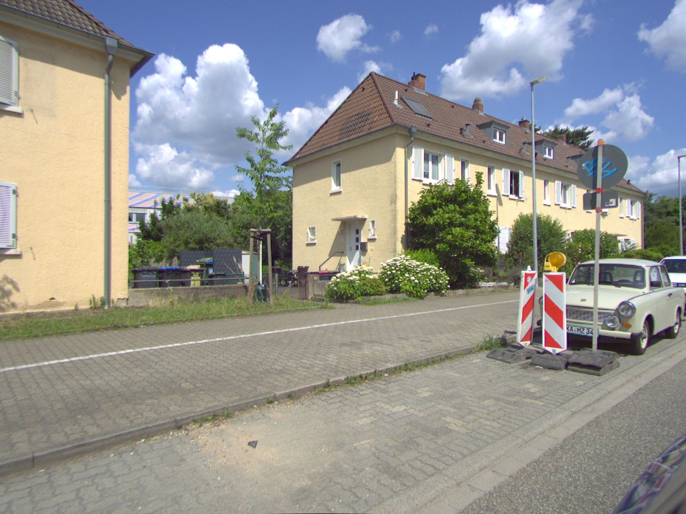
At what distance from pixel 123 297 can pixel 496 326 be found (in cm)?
856

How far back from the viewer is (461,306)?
11268 millimetres

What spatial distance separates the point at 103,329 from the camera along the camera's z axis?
7325mm

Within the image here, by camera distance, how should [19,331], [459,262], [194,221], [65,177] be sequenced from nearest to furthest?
1. [19,331]
2. [65,177]
3. [459,262]
4. [194,221]

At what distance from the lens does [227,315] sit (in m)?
9.01

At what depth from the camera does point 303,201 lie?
869 inches

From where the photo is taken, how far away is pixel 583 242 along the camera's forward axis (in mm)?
22766

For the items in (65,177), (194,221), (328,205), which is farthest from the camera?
(194,221)

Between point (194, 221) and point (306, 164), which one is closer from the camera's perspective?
point (306, 164)

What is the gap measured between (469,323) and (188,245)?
19.1 meters

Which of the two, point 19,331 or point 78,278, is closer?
point 19,331

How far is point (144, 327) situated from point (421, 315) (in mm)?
5758

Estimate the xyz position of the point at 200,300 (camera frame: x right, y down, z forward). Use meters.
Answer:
(-3.90, 1.15, 11.51)

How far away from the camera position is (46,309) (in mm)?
9082

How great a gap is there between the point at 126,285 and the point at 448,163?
548 inches

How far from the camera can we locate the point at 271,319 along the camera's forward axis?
8807 mm

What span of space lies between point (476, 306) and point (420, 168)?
790 centimetres

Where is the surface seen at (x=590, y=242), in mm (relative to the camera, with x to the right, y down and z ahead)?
(12752, -720, 22564)

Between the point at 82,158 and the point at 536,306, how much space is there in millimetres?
9916

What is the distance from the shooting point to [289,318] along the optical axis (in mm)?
8812

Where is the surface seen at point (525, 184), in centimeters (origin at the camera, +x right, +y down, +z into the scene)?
(967, -371, 2298)

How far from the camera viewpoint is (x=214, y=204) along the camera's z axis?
121ft

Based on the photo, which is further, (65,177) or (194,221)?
(194,221)
